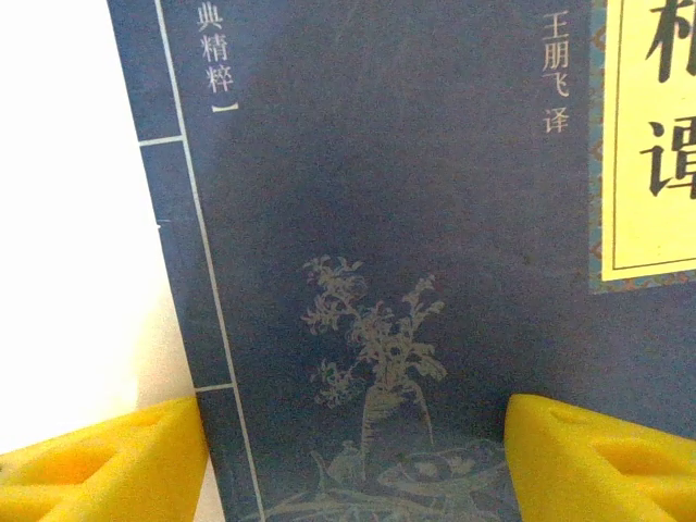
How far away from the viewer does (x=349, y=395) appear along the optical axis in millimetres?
91

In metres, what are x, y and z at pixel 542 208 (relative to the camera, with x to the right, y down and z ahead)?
(0.038, -0.010, 0.083)

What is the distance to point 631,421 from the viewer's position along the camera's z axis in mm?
95

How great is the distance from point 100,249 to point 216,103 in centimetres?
4.1

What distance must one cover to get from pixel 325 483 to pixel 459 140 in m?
0.08

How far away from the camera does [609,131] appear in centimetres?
8.1

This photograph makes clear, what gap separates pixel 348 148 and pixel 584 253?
0.05m

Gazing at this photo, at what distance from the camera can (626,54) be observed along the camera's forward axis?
0.258 feet

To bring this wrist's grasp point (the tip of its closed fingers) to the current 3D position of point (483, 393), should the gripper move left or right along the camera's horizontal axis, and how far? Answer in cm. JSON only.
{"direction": "right", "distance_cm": 2.7}

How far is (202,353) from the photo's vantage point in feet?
0.29

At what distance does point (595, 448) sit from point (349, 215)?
0.06 m

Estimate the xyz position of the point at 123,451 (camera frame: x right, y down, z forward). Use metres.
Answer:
(-0.037, 0.031, 0.069)

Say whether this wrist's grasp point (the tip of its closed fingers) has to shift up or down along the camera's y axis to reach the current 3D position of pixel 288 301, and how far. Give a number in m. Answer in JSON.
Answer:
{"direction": "up", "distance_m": 0.026}

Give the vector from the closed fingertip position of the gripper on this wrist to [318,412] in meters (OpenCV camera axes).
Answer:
(-0.008, -0.001, -0.001)

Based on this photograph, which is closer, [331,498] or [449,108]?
[449,108]

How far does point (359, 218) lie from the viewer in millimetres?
83

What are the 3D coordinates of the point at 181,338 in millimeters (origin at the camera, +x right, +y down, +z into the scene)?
(-37, 18, 93)

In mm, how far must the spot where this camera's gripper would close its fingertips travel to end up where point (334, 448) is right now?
9

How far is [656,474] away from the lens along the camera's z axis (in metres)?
0.07

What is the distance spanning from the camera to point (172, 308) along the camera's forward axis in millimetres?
92

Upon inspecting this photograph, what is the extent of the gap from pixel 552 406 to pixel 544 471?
1.3 cm

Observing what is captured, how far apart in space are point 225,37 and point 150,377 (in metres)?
0.07

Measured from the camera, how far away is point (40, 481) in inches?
2.55
